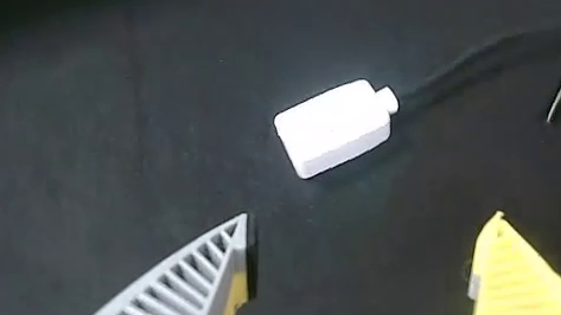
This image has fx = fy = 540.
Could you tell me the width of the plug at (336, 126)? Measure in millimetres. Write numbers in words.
thirty-four millimetres
